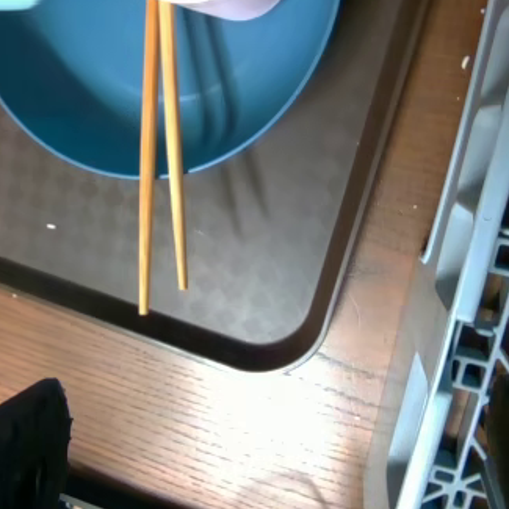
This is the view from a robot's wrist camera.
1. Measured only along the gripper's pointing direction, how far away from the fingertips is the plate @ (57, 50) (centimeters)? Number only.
24.4
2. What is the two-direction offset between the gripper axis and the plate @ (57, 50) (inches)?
4.9 to the left and 1.8 up
